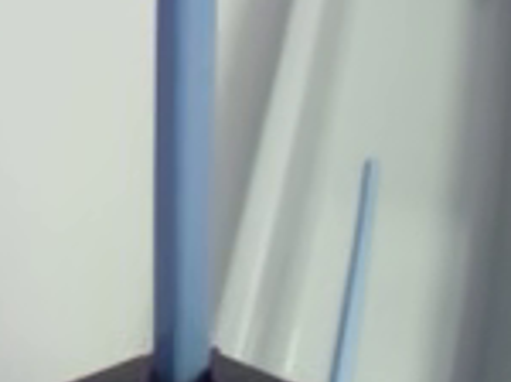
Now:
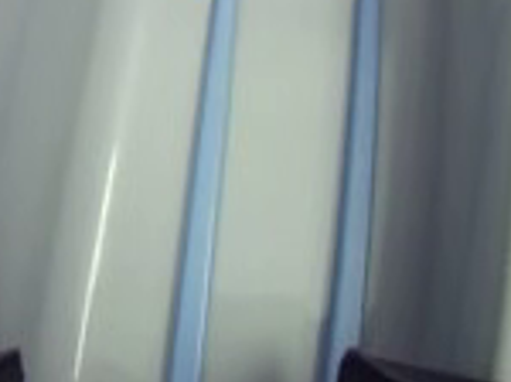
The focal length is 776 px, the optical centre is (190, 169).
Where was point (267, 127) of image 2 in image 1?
[382, 318]
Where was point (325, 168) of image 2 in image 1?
[414, 345]
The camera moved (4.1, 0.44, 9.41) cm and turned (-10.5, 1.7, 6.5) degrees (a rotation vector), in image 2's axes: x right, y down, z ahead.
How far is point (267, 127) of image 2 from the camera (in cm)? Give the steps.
In image 1: (382, 318)
Lens distortion: too large to triangulate
Depth by eye ≈ 14.6 cm
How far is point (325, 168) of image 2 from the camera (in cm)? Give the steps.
In image 1: (414, 345)
Lens distortion: too large to triangulate
Depth by eye ≈ 14.3 cm
